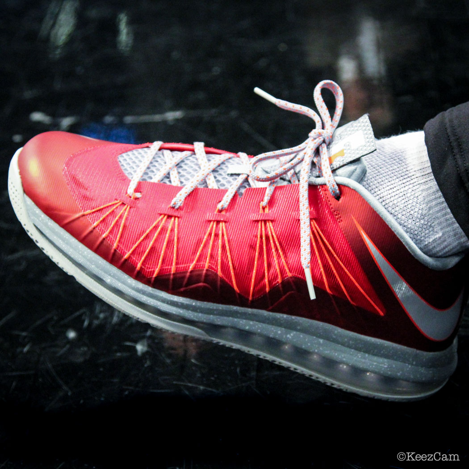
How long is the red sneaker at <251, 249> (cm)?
31 cm or so.
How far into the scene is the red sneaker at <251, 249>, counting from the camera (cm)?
The camera is 46 cm from the red sneaker at <251, 249>.
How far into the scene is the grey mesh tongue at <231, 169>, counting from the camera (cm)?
The camera is 49 cm from the grey mesh tongue at <231, 169>.
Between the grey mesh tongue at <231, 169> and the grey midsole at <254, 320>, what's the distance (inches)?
About 4 in apart.
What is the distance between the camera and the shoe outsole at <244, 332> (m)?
I'd say 0.48 m.
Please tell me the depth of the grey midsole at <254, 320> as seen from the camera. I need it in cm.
48 cm from the camera.
